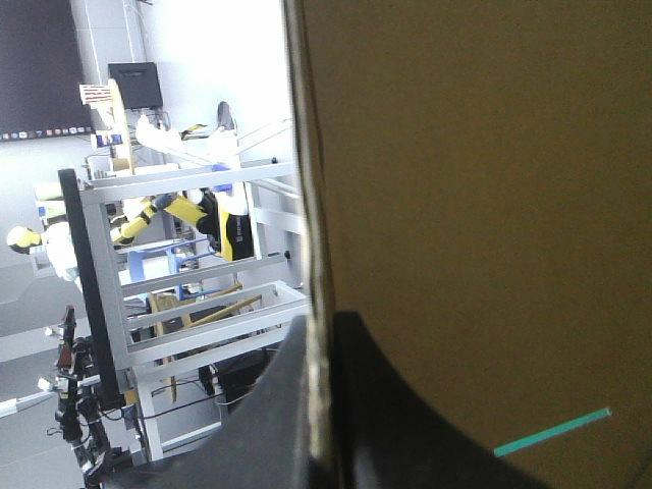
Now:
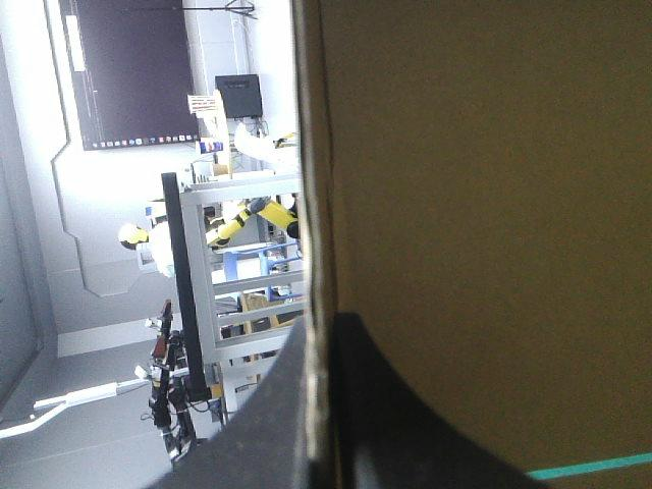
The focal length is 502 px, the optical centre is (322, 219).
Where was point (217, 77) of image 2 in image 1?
[110, 65]
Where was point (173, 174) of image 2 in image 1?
[71, 170]
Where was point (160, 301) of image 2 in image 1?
[60, 307]
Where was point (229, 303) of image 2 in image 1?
[136, 304]
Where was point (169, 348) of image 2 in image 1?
[76, 357]
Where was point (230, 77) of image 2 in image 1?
[125, 65]
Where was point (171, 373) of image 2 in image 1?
[79, 382]
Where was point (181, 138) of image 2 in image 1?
[73, 130]
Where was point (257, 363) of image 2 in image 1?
[171, 365]
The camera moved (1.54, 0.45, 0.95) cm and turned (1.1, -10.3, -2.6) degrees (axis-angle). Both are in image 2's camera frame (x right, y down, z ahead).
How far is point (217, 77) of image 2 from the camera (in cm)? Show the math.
Same point in image 1: (110, 65)
Lens distortion: small
Corrected for the turn = (110, 65) rotated by (-1.1, 10.3, 2.6) degrees = (217, 77)
Parallax in x = 217 − 217 = 0 px, too small to triangulate
Estimated depth ≈ 514.0 cm
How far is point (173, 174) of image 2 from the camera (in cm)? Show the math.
Same point in image 1: (71, 170)
Lens distortion: small
Corrected for the turn = (71, 170) rotated by (-1.1, 10.3, 2.6) degrees = (178, 174)
Parallax in x = 178 − 173 = 5 px, too small to triangulate
Estimated depth ≈ 153.9 cm
